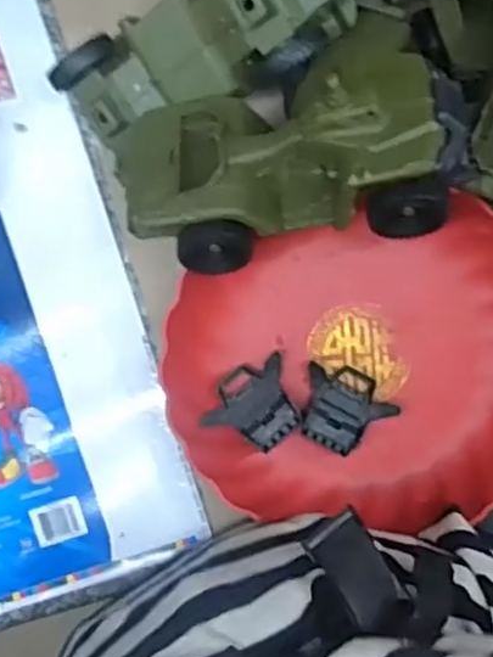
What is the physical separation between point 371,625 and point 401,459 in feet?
0.66

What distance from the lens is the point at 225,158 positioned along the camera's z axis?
433 millimetres

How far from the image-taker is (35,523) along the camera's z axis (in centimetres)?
54.0

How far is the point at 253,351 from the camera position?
1.763ft

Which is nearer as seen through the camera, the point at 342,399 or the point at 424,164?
the point at 424,164

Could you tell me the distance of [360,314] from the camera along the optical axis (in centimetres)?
53.7

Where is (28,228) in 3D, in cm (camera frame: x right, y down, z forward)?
(-14.8, -6.7, 54.7)

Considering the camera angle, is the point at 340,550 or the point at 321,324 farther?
the point at 321,324

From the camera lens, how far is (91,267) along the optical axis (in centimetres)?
54.5

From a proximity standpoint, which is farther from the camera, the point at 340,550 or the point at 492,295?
the point at 492,295

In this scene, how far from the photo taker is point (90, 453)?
1.784 ft

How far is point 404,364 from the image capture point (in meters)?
0.54

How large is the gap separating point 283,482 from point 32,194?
26.0 centimetres

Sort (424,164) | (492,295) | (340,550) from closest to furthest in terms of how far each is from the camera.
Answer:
(340,550), (424,164), (492,295)

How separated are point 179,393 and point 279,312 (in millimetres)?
90

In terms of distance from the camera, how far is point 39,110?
553 mm

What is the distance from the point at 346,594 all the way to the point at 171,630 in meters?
0.10

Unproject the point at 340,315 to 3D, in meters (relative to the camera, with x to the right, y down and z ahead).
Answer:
(0.064, -0.008, 0.537)

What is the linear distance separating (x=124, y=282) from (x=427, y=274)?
0.20 metres

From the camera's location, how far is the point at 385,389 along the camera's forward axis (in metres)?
0.54

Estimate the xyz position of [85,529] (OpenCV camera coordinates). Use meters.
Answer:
(-0.112, 0.141, 0.540)

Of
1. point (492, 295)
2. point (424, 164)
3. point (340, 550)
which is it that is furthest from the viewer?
point (492, 295)

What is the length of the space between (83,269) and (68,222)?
0.03 metres
